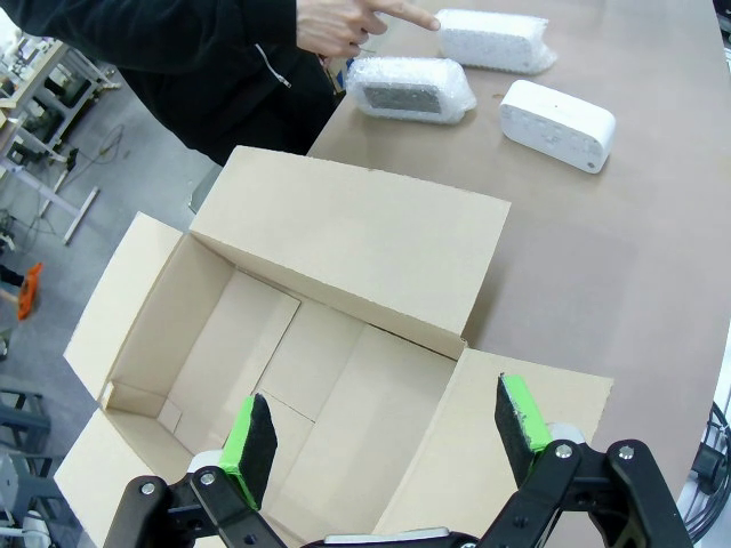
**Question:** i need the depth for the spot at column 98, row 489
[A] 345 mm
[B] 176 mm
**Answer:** [A] 345 mm

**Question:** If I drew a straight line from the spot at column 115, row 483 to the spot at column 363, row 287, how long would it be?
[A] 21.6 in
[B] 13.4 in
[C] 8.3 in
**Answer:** [B] 13.4 in

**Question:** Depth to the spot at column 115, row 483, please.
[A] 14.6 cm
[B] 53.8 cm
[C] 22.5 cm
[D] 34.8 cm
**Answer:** [D] 34.8 cm

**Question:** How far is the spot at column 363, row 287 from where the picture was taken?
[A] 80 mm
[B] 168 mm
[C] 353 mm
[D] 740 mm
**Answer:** [C] 353 mm

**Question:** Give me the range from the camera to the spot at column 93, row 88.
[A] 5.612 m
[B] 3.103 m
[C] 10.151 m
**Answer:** [B] 3.103 m

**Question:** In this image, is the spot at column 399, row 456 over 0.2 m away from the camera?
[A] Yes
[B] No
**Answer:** [A] Yes

